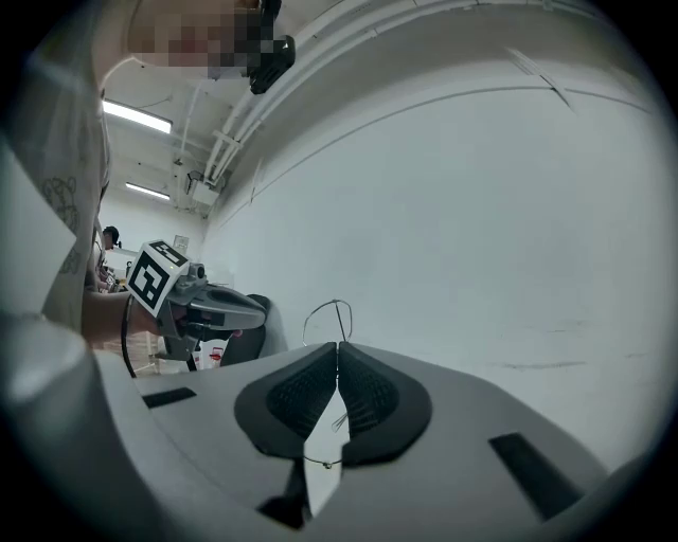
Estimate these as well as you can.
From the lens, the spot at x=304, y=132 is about 1107 millimetres away.
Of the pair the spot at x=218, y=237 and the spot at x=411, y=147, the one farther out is the spot at x=218, y=237.
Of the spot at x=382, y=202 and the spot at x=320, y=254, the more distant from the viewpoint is the spot at x=320, y=254.
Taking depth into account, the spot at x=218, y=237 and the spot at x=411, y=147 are 3113 millimetres apart.
